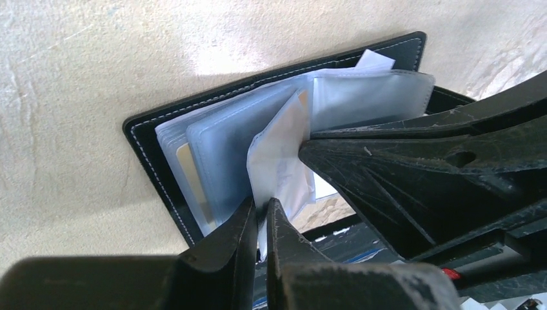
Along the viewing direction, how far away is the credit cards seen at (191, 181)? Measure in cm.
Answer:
12.5
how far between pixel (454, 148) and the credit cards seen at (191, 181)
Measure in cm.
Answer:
10.9
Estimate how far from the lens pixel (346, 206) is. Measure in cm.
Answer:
23.7
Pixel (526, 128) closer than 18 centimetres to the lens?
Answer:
yes
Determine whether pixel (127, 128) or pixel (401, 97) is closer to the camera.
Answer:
pixel (127, 128)
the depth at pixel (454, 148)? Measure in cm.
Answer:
10.6
